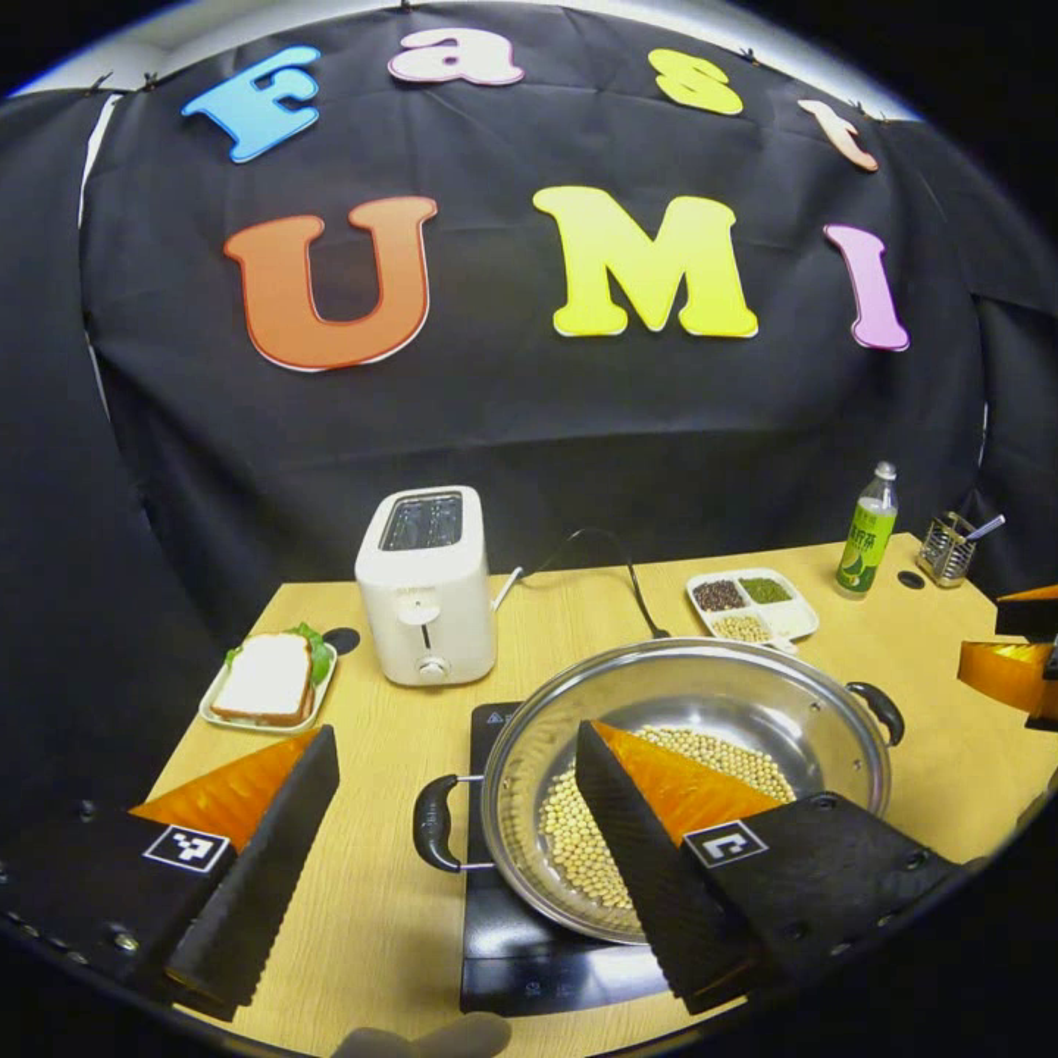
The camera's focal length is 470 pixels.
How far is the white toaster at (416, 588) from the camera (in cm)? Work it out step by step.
True size: about 11.3 cm
Edges: (361, 595), (488, 581)
Apparent size = sqrt((488 - 361)^2 + (595 - 581)^2) = 128 px
Distance from the camera = focal length * true size / apparent size = 470 * 11.3 / 128 = 41.5 cm
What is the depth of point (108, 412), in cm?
55.8
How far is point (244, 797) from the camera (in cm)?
9.1
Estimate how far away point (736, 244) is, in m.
0.497
